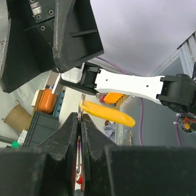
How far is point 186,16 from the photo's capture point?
2.050 feet

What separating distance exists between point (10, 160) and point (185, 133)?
2.008 feet

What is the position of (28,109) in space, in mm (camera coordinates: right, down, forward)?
(-1064, 184, 2771)

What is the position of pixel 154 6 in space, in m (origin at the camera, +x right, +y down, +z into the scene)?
(0.185, -0.297, 0.605)

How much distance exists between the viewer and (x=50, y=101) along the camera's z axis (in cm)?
264.6

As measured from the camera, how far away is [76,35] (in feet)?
0.518

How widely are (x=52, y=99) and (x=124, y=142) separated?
78.53 inches

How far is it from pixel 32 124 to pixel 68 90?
889mm

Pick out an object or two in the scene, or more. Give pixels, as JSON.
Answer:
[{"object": "keyring", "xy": [108, 114]}]

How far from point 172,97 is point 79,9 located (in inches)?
14.07

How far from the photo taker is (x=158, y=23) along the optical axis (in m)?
0.653

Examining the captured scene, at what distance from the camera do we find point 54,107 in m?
2.724

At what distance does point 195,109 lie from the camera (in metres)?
0.495

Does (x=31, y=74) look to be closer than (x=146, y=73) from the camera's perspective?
Yes

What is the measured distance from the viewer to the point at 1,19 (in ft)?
0.540

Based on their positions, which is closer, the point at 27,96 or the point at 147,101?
the point at 147,101

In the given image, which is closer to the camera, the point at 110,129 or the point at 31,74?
the point at 31,74

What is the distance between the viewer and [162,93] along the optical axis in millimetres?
479
